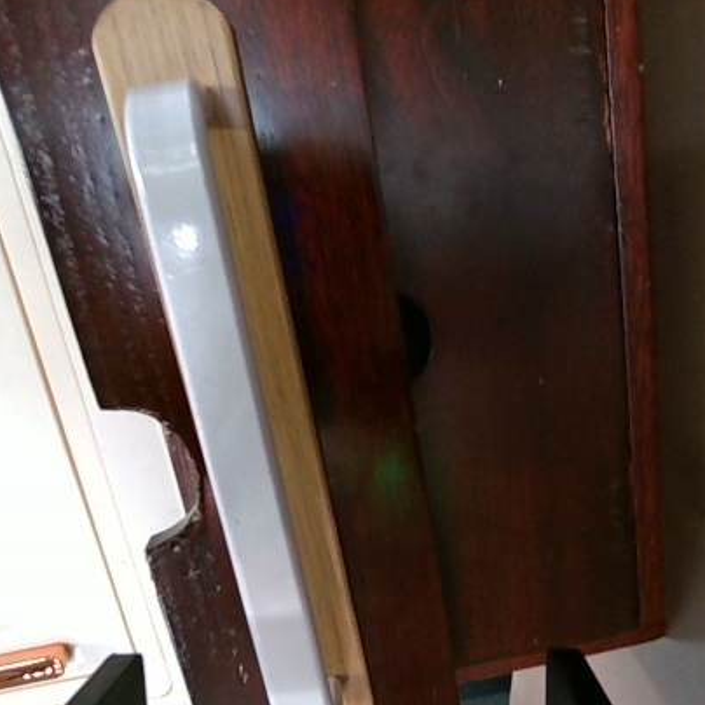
In the wrist camera image, what side-to-side and up-down translation aligns the tool tip with the handle?
=> left: 0.021 m / up: 0.055 m
In the wrist camera image, what side-to-side and up-down translation aligns the tool tip with the light wooden strip?
=> left: 0.008 m / up: 0.024 m
Checking: how far is the handle from my camera right now?
=> 0.141 m
